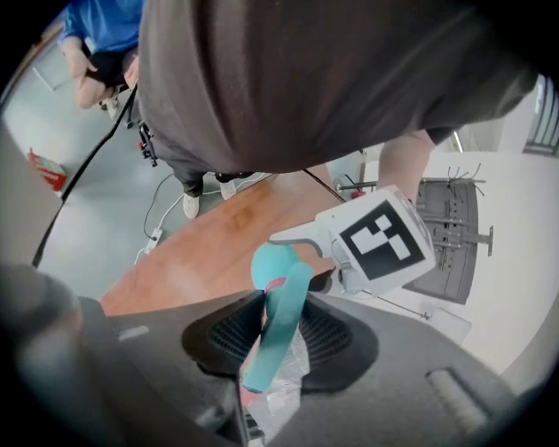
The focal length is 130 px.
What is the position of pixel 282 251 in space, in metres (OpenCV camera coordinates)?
(0.005, 0.041, 0.196)

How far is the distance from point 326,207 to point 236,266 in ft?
1.367

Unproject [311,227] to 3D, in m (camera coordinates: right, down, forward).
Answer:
(0.041, 0.005, 0.165)

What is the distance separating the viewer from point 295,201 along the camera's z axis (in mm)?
464

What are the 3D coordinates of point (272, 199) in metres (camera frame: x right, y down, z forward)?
(-0.021, -0.074, 0.418)

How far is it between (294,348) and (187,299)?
21.22 inches

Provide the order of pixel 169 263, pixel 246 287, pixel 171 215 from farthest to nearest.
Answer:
1. pixel 171 215
2. pixel 246 287
3. pixel 169 263

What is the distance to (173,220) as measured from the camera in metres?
0.830

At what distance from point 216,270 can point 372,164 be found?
274.4 cm

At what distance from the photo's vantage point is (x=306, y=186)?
1.600 feet

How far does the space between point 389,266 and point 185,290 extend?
0.420 metres

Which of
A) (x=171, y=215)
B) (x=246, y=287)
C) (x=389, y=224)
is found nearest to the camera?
(x=389, y=224)

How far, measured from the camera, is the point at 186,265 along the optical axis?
0.295 metres

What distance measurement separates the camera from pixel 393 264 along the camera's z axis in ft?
0.262

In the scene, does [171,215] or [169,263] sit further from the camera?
[171,215]

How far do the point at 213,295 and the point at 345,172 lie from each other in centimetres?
218.0

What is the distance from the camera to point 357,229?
97 mm

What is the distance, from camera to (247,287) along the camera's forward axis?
1.270ft

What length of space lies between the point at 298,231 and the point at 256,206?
240mm

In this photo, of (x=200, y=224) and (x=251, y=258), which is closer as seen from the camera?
(x=200, y=224)

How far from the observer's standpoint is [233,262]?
1.195 ft

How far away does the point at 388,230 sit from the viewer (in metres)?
0.079

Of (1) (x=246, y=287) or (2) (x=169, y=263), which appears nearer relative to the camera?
(2) (x=169, y=263)
